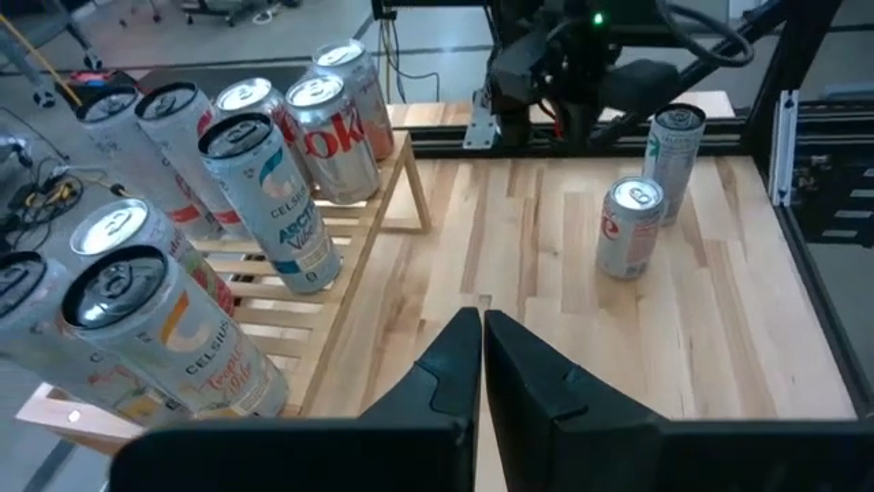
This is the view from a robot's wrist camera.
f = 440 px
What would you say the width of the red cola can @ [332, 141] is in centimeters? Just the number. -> 6.1
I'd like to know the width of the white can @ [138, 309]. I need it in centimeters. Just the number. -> 5.5
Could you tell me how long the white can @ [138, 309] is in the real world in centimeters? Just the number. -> 15.8
